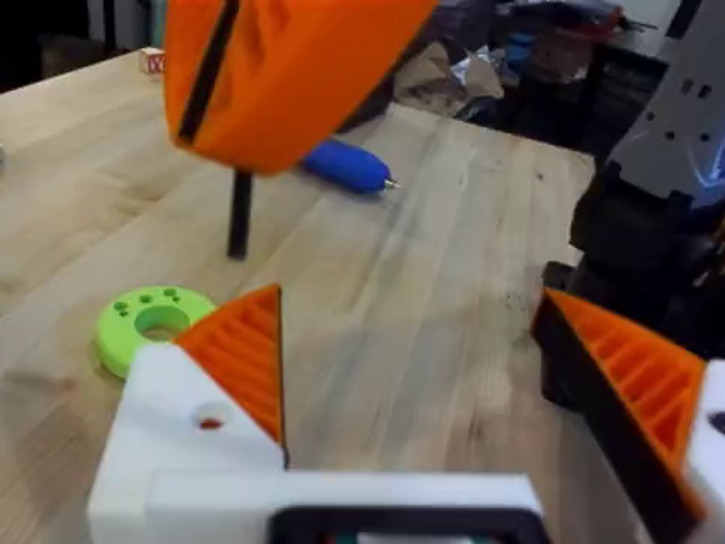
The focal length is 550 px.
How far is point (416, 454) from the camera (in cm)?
35.1
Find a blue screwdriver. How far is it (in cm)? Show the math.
Position in the image: (339, 160)
Edge pixels: (344, 186), (361, 149)
Size in the image = √((361 - 344)² + (186 - 149)²) = 41 px
Physical size ≈ 4.5 cm
Depth = focal length · physical size / size in the image = 550 · 4.5 / 41 = 60.4 cm
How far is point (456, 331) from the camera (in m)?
0.457
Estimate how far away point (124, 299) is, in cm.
40.2
